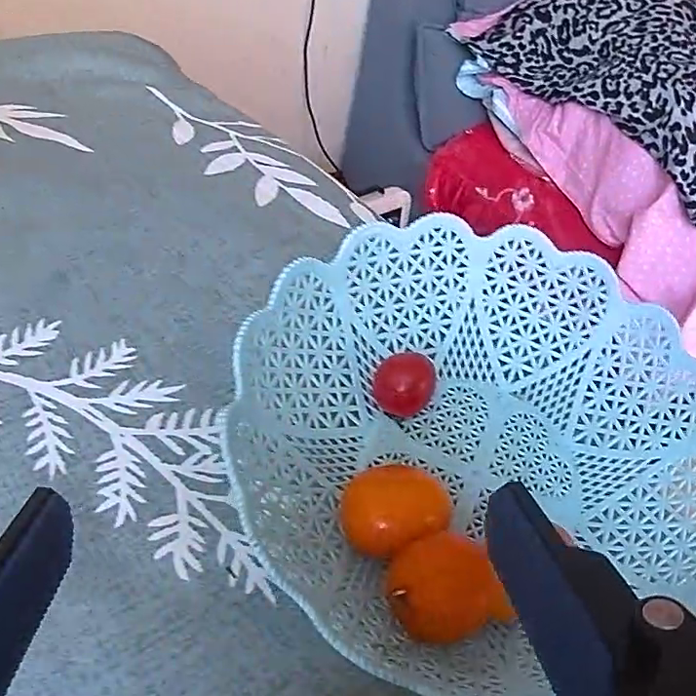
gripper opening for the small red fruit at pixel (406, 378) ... 1.1 inches
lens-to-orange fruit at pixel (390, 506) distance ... 8.1 inches
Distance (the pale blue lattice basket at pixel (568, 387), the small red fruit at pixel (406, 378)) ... 3.6 inches
